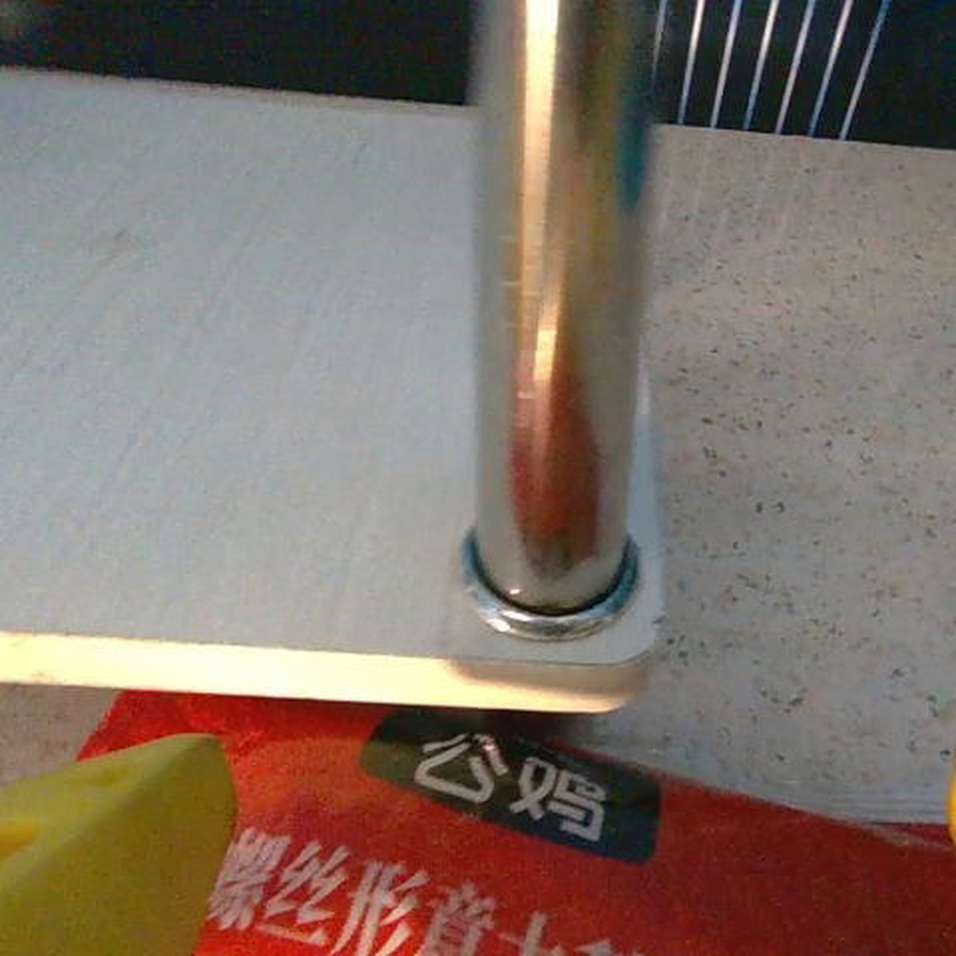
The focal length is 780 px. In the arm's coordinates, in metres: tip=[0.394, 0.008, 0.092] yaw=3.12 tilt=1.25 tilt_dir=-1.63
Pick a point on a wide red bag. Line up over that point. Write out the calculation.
Wide red bag: at (403, 831)
Going straight down, the gripper lands at: (563, 882)
Offset right in the picture ≈ -0.025 m
Offset up in the picture ≈ 0.006 m
Picture right, in the arm's axes = (cos(yaw), sin(yaw)) = (cos(3.12), sin(3.12)) = (-1.000, 0.022)
Picture up, in the arm's axes = (-sin(yaw), cos(yaw)) = (-0.022, -1.000)
Move = offset right × picture right + offset up × picture up = -0.025 × (-1.000, 0.022) + 0.006 × (-0.022, -1.000) = (0.025, -0.007) m
New position = tip + move = (0.394, 0.008) + (0.025, -0.007) = (0.419, 0.001) m
Length of the move = √(0.025² + (-0.007)²) = 0.026 m
Lined up to begin with (within 0.02 m)? 0.026 ≥ 0.02, so no
